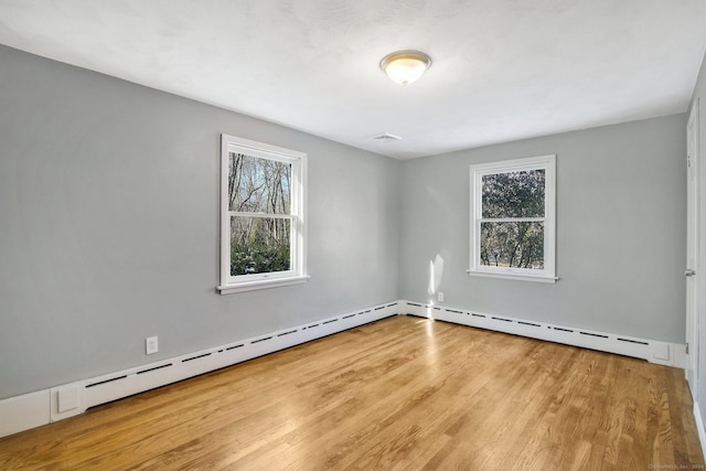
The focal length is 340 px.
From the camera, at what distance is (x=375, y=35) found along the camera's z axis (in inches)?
81.0

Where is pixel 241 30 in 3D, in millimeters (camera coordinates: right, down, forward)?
(-661, -1212, 2023)

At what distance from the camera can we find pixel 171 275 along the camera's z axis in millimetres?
2922

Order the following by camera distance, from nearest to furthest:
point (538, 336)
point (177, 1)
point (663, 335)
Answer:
point (177, 1) < point (663, 335) < point (538, 336)

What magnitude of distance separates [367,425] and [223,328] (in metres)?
1.69

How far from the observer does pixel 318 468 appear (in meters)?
1.88

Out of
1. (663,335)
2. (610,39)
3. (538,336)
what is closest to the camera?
(610,39)

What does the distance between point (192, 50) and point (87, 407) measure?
262cm

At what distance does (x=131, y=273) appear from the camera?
270 cm

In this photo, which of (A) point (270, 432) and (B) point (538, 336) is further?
(B) point (538, 336)

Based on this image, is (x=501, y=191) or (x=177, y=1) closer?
(x=177, y=1)

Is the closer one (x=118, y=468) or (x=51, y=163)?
(x=118, y=468)

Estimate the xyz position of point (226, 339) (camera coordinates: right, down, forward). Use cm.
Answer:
(-121, 100, 329)

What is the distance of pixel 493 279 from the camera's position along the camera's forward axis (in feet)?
14.9

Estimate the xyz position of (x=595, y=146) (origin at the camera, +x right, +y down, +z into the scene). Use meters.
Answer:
(2.67, -0.99, 3.78)

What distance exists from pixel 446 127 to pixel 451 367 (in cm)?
253

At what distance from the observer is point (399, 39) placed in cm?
209

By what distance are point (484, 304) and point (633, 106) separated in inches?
107

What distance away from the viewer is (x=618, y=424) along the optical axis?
7.59 ft

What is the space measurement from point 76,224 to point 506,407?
3398 millimetres

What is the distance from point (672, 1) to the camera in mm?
1744

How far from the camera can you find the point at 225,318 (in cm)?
329

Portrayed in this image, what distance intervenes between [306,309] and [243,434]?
190cm
